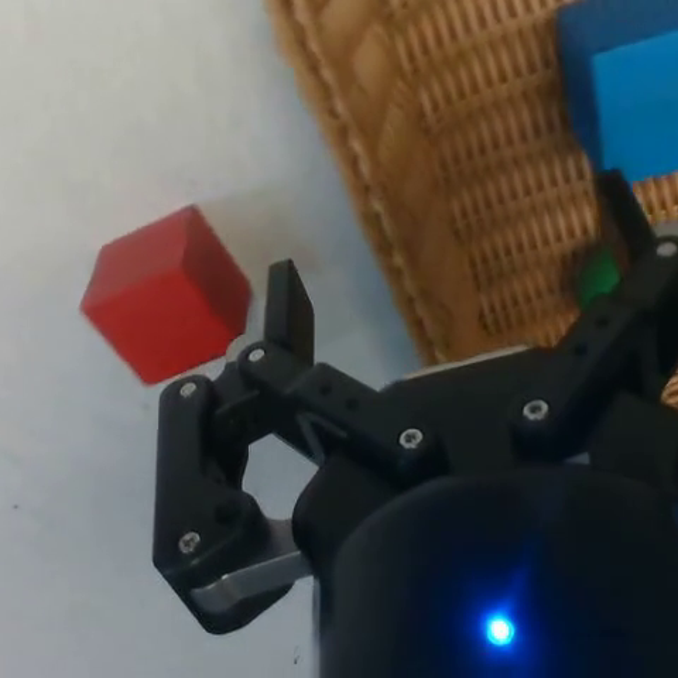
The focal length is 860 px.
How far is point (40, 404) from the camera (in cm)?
44.5
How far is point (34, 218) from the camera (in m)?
0.38
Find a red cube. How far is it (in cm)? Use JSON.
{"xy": [165, 293], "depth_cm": 34.1}
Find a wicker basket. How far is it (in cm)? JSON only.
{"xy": [480, 212], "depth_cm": 36.2}
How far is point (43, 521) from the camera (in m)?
0.50
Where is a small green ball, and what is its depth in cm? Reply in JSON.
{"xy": [596, 273], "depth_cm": 35.3}
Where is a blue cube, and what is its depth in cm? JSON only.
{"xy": [660, 88], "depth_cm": 27.3}
